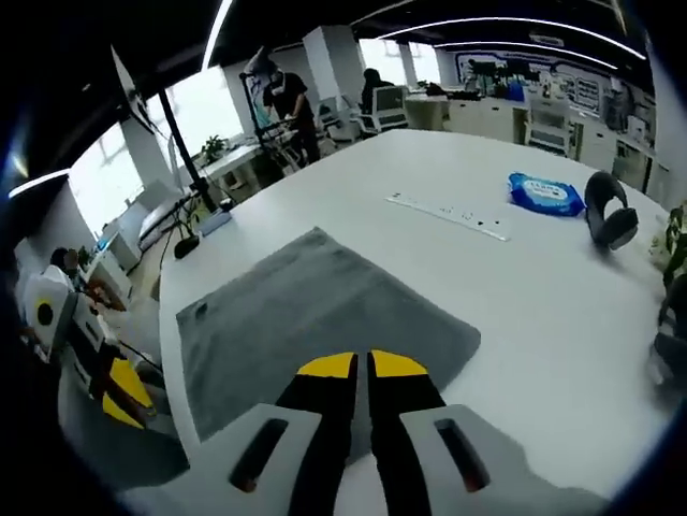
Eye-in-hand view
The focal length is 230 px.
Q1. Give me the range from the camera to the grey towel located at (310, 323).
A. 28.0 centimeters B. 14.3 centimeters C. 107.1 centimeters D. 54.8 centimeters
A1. A.

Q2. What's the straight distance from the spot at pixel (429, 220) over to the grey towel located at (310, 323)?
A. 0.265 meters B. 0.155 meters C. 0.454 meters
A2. A.

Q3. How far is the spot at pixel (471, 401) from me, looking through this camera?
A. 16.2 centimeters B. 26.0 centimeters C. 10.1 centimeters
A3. A.

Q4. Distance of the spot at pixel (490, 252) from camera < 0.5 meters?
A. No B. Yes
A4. B.

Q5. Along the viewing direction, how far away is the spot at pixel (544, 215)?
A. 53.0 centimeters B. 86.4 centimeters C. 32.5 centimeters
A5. C.

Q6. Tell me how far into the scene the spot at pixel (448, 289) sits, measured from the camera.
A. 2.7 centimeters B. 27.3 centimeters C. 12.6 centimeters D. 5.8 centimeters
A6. B.

